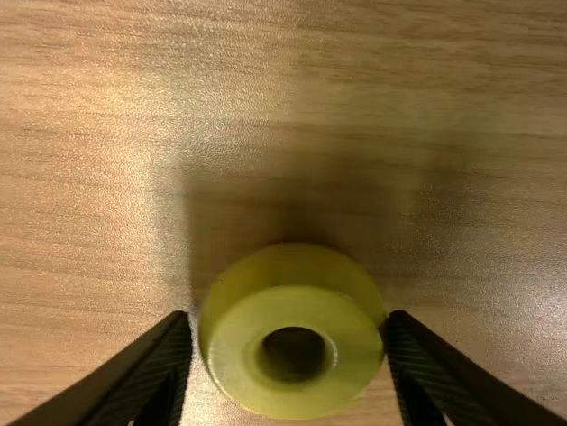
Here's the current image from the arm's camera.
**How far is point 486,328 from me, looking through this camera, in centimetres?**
~10.8cm

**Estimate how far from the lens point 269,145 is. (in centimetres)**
~8.4cm

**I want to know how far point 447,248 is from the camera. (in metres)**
~0.097m

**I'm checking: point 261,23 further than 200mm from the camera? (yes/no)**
No

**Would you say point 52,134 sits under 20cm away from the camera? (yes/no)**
Yes

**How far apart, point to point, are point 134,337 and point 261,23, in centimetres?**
~9.3cm

